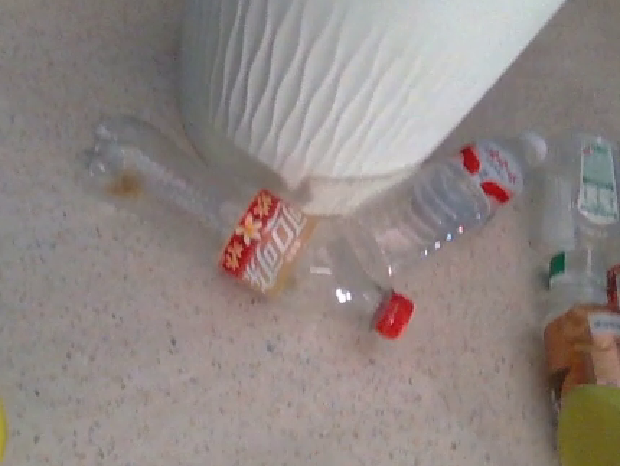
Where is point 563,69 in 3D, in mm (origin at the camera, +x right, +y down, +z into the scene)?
(289, -187, 651)

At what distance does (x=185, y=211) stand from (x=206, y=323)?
0.254 ft

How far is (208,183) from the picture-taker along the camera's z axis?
1.221 feet

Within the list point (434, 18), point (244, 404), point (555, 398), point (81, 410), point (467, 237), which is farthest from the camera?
point (467, 237)

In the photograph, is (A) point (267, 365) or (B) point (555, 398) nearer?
(A) point (267, 365)

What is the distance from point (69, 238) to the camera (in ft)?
1.228

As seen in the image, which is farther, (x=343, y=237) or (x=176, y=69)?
(x=176, y=69)

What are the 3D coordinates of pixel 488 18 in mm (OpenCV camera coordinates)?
(87, -105, 275)

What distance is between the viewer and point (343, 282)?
1.239ft

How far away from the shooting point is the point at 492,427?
395mm

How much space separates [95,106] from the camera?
43.7cm

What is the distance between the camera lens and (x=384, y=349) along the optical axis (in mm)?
402

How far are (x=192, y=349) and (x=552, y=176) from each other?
1.089ft

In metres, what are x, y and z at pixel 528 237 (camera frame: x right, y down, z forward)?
(0.188, 0.003, 0.499)

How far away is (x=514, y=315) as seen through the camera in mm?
450

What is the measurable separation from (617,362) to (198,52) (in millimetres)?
343

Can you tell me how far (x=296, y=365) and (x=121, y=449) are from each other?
0.392 feet

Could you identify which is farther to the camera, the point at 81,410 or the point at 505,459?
the point at 505,459

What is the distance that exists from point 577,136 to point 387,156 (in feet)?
0.676

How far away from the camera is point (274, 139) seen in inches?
14.52

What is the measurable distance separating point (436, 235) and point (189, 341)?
0.196m

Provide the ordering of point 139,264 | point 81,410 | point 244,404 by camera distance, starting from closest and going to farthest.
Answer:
point 81,410, point 244,404, point 139,264

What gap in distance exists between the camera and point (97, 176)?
1.285 ft
